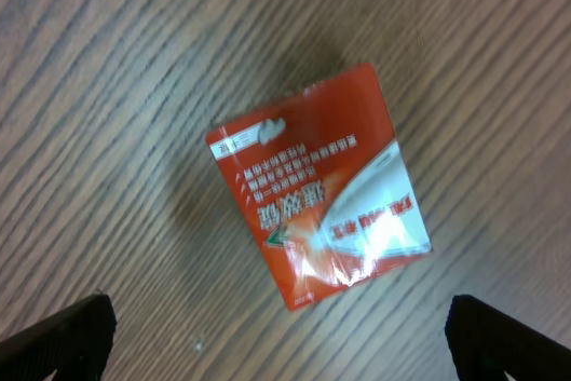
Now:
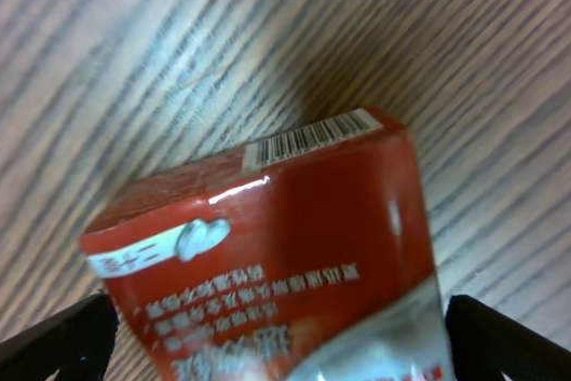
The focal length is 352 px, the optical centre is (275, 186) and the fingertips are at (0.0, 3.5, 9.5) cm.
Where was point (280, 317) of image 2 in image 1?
[316, 175]
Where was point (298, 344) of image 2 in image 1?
[328, 193]
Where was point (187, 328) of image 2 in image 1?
[265, 186]
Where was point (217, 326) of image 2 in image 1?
[281, 184]
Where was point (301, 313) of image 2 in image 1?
[327, 171]
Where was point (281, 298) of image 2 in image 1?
[315, 163]
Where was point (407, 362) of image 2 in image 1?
[390, 196]
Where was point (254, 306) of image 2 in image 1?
[301, 169]
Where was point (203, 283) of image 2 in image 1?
[272, 157]
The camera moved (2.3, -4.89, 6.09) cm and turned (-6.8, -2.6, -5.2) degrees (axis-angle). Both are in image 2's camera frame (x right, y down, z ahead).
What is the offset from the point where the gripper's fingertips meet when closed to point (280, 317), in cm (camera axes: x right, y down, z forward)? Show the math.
In image 1: (316, 175)
Lens distortion: small
Corrected for the turn = (316, 175) rotated by (6.8, 2.6, 5.2) degrees = (336, 137)
Disparity in y = 137 − 317 = -180 px
Pixels from centre = 137 − 186 = -49 px
Depth = (focal length × move down − pixels from centre × move ahead) / disparity = (352 × (-4.89) − (-49) × 6.09) / (-180) = (-1721.28 − (-298.41)) / (-180) = -1422.87 / (-180) = 7.9 cm
Right of the camera = (x − centre x) × depth / focal length = (280 − 275) × 7.9 / 352 = 0.1 cm
Down from the camera = (y − centre y) × depth / focal length = (317 − 186) × 7.9 / 352 = 2.9 cm
Offset = (right, down, depth) − fingertips = (0.1, 2.9, 7.9) − (0.0, 3.5, 9.5) = (0.1, -0.6, -1.6) cm
Is that point where the fingertips would close? maybe
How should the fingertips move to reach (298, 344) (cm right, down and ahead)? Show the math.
In image 1: (328, 193)
Lens distortion: small
Corrected for the turn = (328, 193) rotated by (6.8, 2.6, 5.2) degrees = (346, 157)
Disparity in y = 157 − 344 = -187 px
Pixels from centre = 157 − 186 = -29 px
Depth = (focal length × move down − pixels from centre × move ahead) / disparity = (352 × (-4.89) − (-29) × 6.09) / (-187) = (-1721.28 − (-176.61)) / (-187) = -1544.67 / (-187) = 8.3 cm
Right of the camera = (x − centre x) × depth / focal length = (298 − 275) × 8.3 / 352 = 0.5 cm
Down from the camera = (y − centre y) × depth / focal length = (344 − 186) × 8.3 / 352 = 3.7 cm
Offset = (right, down, depth) − fingertips = (0.5, 3.7, 8.3) − (0.0, 3.5, 9.5) = (0.5, 0.2, -1.2) cm
Is that point where the fingertips would close? yes
